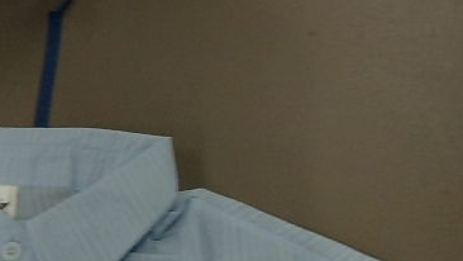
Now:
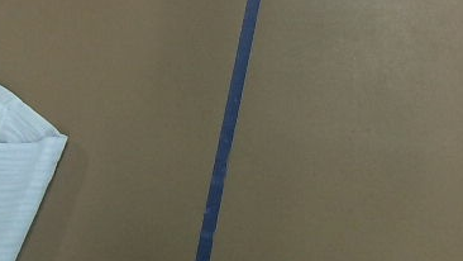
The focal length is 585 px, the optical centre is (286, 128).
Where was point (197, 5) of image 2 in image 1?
[405, 128]
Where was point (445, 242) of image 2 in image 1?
out of view
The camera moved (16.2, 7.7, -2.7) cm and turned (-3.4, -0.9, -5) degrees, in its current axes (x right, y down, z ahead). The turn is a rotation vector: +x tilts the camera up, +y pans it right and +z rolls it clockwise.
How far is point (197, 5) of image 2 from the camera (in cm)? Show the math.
Match in image 1: (405, 128)
Lens distortion: small
With the camera's turn undone = (405, 128) rotated by (3.4, 0.9, 5) degrees = (416, 104)
Disparity in x = 416 − 197 = 219 px
Pixels from centre = 416 − 286 = 130 px
Depth = (focal length × move right − pixels from centre × move ahead) / disparity = (585 × 16.2 − 130 × (-2.7)) / 219 = (9477 − (-351)) / 219 = 9828 / 219 = 44.9 cm
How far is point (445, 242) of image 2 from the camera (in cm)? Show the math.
Match in image 1: out of view, so can't triangulate
Estimated depth ≈ 40.8 cm
